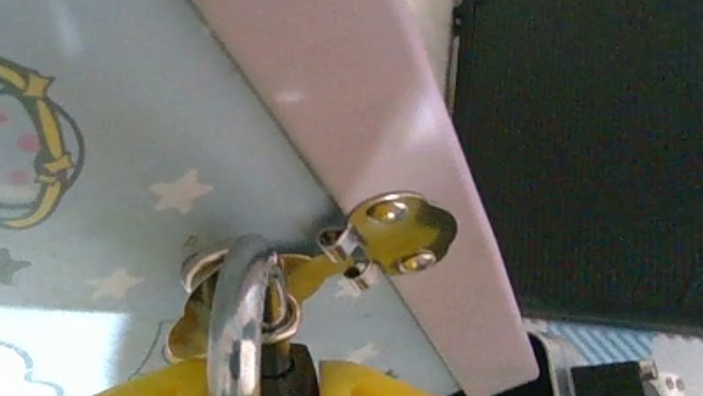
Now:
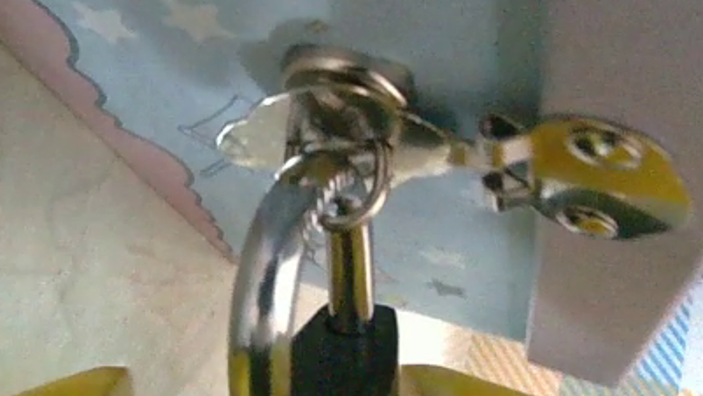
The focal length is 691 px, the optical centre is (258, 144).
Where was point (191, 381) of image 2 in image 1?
out of view
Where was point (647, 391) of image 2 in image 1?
out of view
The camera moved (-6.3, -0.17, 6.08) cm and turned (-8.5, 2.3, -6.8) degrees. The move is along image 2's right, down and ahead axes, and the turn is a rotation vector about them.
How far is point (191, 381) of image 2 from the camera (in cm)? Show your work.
Same point in image 1: out of view, so can't triangulate
Depth ≈ 13.5 cm
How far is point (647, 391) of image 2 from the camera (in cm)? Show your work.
Same point in image 1: out of view, so can't triangulate
Depth ≈ 56.9 cm
